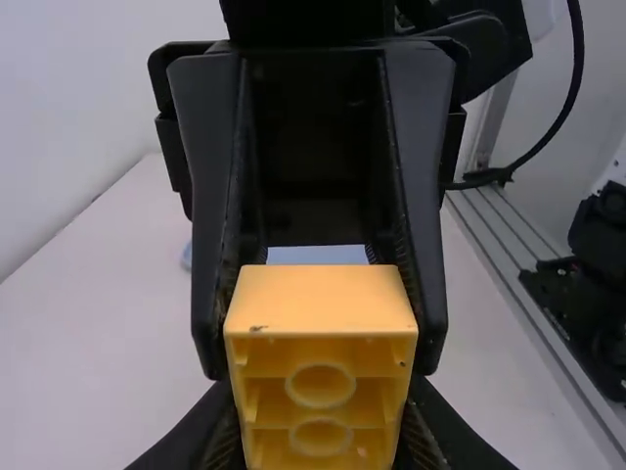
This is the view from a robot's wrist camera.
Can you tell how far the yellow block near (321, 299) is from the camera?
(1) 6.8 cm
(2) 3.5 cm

(1) 6.8 cm

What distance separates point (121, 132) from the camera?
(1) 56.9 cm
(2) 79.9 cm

(2) 79.9 cm

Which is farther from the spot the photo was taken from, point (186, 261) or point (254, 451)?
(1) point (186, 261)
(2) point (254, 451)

(1) point (186, 261)

